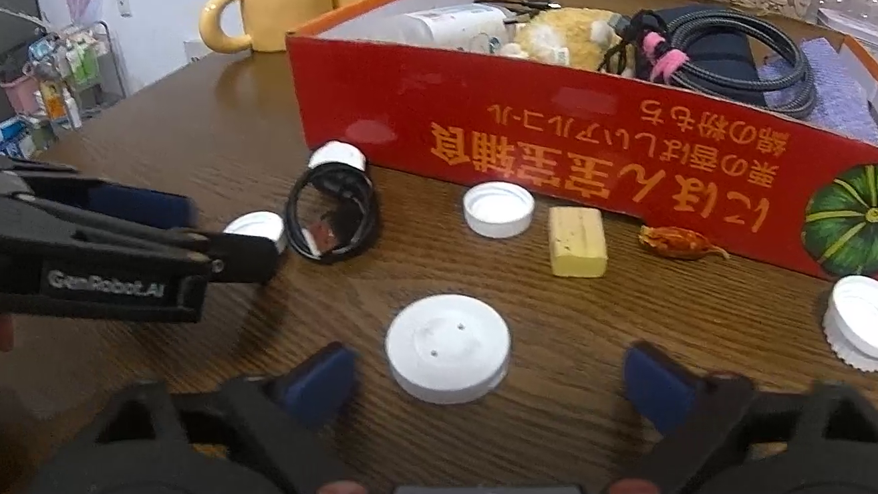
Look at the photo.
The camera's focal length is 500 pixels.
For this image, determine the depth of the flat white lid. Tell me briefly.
Approximately 15.8 centimetres.
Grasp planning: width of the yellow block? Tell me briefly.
Approximately 2.3 centimetres.
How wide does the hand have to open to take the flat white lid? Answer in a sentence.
It's about 4.2 centimetres across.
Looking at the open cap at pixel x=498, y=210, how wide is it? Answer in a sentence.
It measures about 3.1 centimetres.
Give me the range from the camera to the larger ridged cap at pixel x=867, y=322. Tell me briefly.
15.0 centimetres.
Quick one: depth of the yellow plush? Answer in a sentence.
It's about 25.8 centimetres away.
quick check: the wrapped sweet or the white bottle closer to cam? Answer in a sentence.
The wrapped sweet is closer to the camera.
